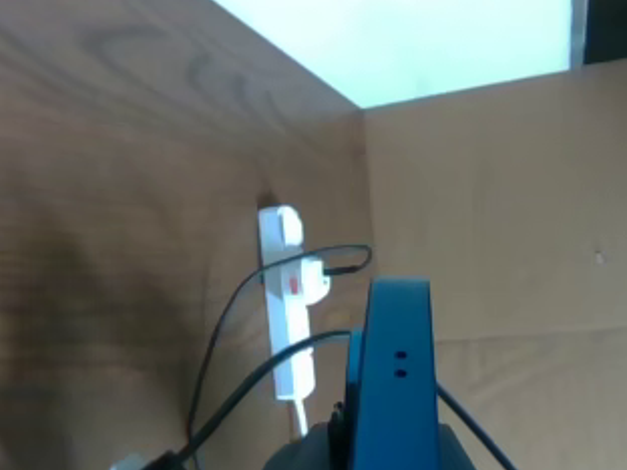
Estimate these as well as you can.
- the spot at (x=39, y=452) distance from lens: 0.41 m
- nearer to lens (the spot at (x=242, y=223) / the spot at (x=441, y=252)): the spot at (x=242, y=223)
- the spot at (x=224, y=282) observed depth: 0.64 m
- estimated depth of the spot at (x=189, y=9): 0.64 m
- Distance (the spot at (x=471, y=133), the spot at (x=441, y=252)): 0.20 m
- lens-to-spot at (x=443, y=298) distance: 1.06 m
